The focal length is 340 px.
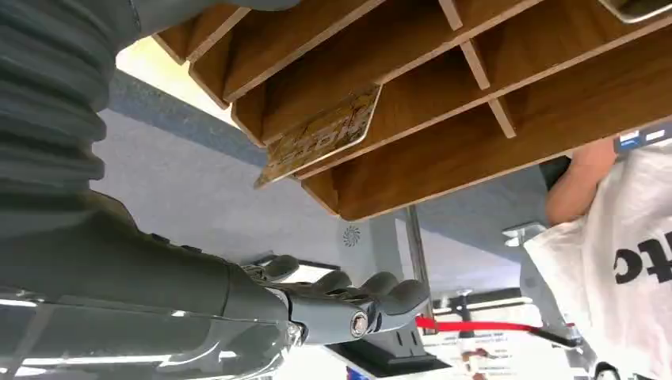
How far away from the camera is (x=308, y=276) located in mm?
3794

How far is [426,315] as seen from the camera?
1.743m

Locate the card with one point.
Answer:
[319,134]
